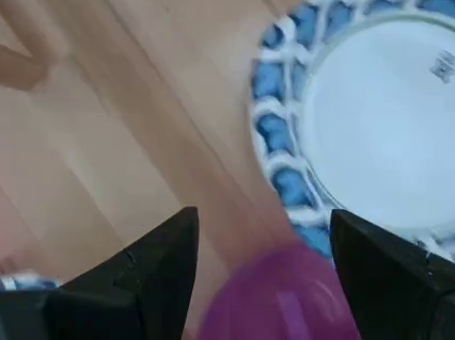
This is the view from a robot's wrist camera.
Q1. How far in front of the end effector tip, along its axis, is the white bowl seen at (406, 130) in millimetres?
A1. 95 mm.

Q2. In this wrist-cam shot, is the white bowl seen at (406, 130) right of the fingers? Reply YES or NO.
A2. YES.

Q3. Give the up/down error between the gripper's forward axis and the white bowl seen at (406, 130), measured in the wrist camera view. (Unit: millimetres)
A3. 5 mm up.

